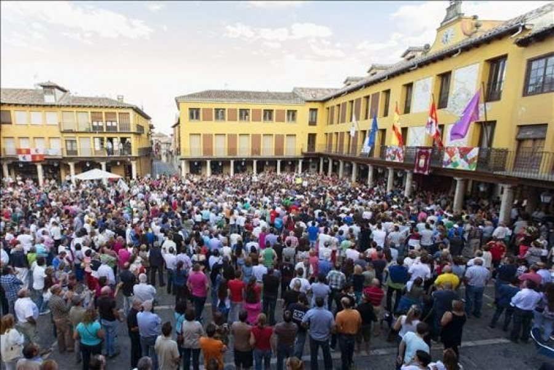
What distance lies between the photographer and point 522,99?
13156mm

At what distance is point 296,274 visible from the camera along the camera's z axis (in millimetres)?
6641

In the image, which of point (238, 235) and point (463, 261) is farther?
point (238, 235)

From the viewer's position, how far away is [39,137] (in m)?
29.6

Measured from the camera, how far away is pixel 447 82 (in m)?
17.8

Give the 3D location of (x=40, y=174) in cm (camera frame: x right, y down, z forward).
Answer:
(-2279, -104, 2956)

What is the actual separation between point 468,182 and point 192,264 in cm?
1714

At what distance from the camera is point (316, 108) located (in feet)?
117

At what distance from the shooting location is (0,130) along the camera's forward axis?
2859 cm

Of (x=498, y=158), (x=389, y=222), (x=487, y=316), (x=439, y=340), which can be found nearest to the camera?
(x=439, y=340)

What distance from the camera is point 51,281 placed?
21.9ft

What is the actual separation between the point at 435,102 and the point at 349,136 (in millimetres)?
11763

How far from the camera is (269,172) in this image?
1196 inches

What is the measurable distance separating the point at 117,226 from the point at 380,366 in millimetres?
8817

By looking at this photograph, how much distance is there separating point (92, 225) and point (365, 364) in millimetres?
9662

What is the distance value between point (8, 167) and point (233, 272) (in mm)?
34216

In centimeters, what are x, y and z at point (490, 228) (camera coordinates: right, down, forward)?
(750, 153, 1080)

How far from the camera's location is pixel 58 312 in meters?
5.83

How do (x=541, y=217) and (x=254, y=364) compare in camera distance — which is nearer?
(x=254, y=364)

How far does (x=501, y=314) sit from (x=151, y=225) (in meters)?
10.5

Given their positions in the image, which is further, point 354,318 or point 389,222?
point 389,222

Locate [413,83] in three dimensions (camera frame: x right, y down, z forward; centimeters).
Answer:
(909, -672, 2038)

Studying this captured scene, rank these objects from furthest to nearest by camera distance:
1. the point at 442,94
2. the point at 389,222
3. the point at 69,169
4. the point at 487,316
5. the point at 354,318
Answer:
the point at 69,169 → the point at 442,94 → the point at 389,222 → the point at 487,316 → the point at 354,318
